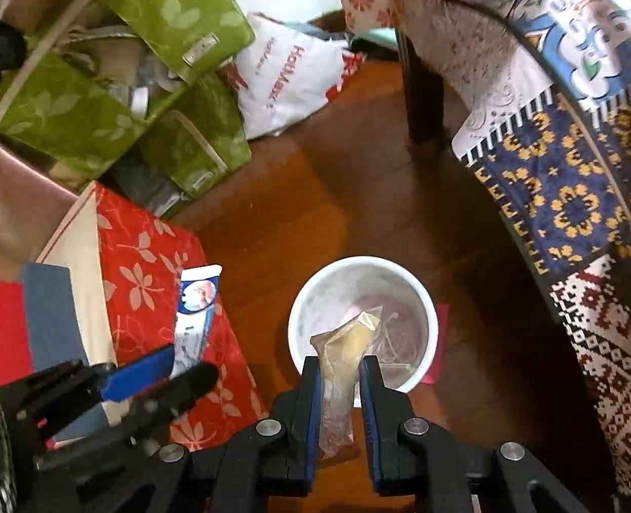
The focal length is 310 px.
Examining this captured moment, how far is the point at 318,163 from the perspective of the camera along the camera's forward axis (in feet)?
2.230

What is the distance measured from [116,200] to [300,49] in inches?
19.20

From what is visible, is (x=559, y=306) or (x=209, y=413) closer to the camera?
(x=559, y=306)

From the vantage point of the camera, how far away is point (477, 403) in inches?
17.21

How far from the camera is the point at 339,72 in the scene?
681 millimetres

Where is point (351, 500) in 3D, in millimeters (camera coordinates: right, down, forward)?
(62, 453, 453)

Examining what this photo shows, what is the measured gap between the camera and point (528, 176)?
186 millimetres

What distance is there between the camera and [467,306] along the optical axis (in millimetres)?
495

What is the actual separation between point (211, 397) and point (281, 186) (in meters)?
0.463

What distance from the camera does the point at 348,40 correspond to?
2.353 ft

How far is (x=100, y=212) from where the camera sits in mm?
410

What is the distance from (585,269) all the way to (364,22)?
16.48 inches

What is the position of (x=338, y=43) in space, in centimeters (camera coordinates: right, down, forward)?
(4.7, -54.9, 66.5)

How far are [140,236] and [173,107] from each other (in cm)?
25.9

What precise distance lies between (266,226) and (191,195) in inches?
9.31

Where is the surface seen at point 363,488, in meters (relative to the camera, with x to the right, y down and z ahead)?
(0.083, 0.424, 0.455)

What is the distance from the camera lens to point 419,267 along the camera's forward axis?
54.5 centimetres

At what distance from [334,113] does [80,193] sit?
59.0 centimetres

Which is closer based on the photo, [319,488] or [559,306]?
[559,306]

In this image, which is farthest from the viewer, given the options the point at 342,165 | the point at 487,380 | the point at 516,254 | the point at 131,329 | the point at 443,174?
the point at 342,165

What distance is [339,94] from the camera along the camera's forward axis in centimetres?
72.8

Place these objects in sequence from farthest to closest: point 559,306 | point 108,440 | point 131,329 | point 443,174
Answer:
point 443,174
point 131,329
point 559,306
point 108,440
